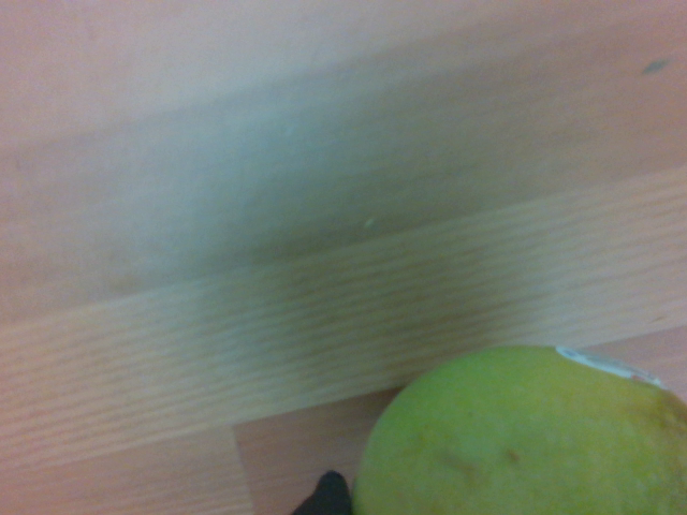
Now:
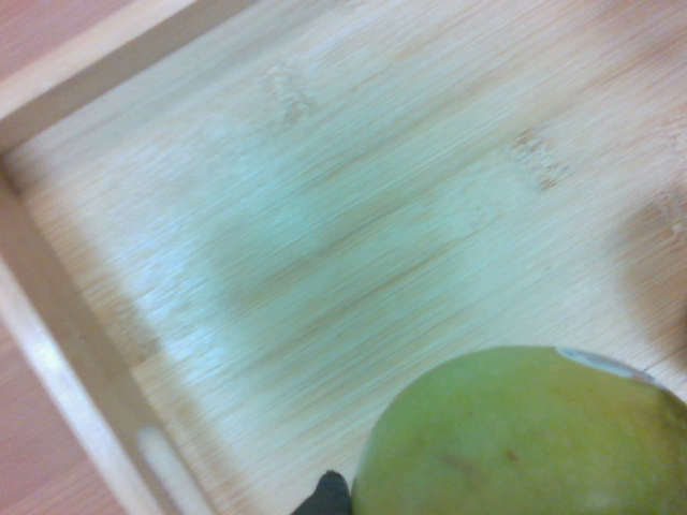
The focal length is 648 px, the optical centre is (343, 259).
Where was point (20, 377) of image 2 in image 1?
out of view
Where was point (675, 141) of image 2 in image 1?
out of view
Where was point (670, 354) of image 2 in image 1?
out of view
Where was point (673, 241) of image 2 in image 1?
out of view
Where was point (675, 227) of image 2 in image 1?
out of view
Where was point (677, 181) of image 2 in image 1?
out of view
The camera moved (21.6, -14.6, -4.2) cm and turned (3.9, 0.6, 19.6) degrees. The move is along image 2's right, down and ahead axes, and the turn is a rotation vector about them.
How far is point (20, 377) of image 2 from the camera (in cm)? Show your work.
In image 1: out of view, so can't triangulate
Depth ≈ 18.0 cm
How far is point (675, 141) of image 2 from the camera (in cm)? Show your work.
In image 1: out of view, so can't triangulate
Depth ≈ 19.2 cm
